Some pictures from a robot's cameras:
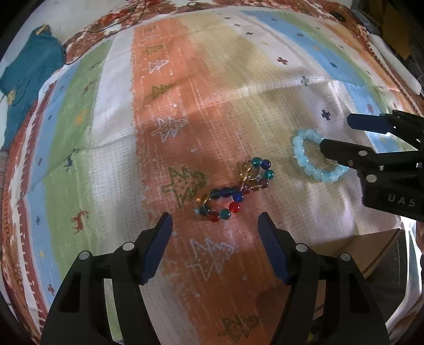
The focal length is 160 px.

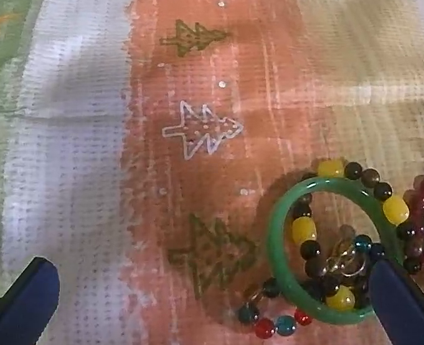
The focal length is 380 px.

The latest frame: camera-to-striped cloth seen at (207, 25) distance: 22.7cm.
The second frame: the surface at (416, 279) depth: 17.0cm.
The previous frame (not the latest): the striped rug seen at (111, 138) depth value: 16.1cm.
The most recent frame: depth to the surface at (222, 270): 17.0cm.
